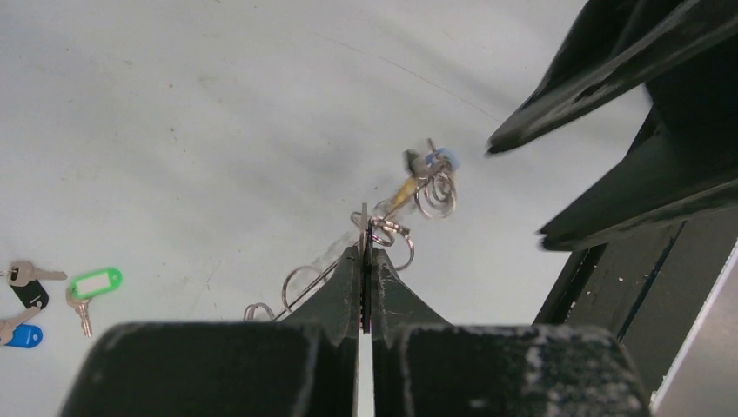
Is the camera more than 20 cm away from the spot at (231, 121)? yep
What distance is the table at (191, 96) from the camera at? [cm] 39.1
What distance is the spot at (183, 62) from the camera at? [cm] 39.3
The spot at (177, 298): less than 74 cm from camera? yep
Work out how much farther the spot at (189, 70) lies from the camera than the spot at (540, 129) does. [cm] 29.4
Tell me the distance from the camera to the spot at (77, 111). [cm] 38.5
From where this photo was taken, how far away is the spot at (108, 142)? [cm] 38.4
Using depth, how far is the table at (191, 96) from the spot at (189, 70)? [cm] 2.9
